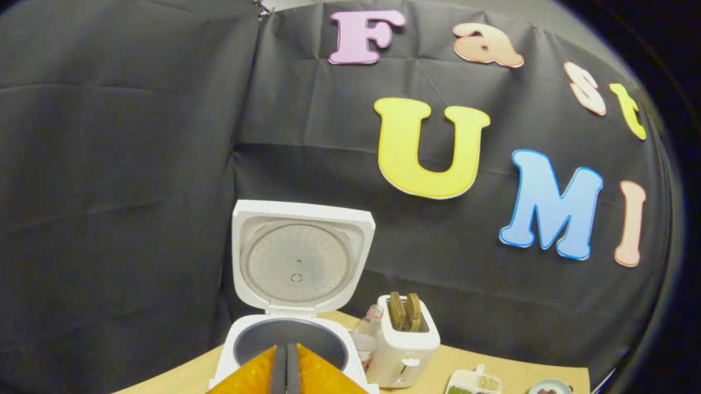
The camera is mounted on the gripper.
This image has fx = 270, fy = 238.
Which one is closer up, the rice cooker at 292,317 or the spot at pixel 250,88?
the rice cooker at 292,317

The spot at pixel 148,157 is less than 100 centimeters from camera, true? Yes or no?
yes

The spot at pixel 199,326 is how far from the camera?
about 82.5 centimeters

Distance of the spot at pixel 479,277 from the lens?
about 74.3 centimeters

